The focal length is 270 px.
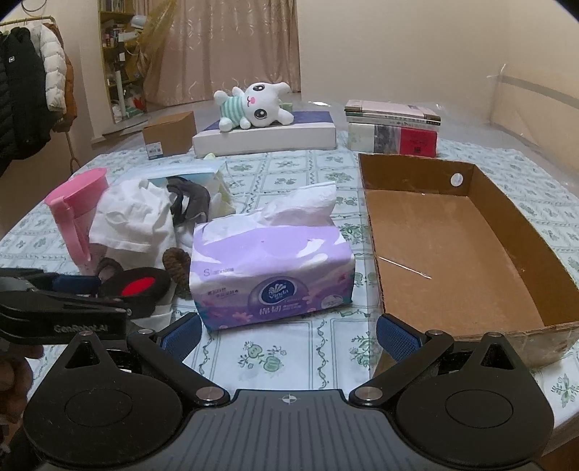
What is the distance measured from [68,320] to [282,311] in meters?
0.168

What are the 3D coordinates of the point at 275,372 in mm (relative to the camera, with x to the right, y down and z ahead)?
(-10, 97, 202)

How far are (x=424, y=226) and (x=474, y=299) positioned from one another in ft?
0.441

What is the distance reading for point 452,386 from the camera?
0.053 metres

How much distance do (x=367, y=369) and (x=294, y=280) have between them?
9.4cm

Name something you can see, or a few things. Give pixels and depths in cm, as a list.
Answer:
- cardboard tray (452, 254): 29.3 cm
- tissue pack (271, 268): 20.6 cm
- plush bunny (253, 107): 57.5 cm

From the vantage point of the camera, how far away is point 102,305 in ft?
0.457

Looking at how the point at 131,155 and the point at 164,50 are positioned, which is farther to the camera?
the point at 164,50

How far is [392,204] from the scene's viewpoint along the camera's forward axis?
38.9 cm

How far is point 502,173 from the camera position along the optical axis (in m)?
0.518

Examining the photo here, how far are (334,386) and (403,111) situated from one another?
617 mm

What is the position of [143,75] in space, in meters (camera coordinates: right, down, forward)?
(-1.268, -1.522, 1.745)

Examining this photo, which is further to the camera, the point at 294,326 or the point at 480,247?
the point at 480,247

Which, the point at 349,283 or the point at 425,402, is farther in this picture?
the point at 349,283

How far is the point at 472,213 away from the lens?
358 mm

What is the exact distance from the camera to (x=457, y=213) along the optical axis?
1.187ft

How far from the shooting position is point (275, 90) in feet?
1.912

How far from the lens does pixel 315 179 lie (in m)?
0.475
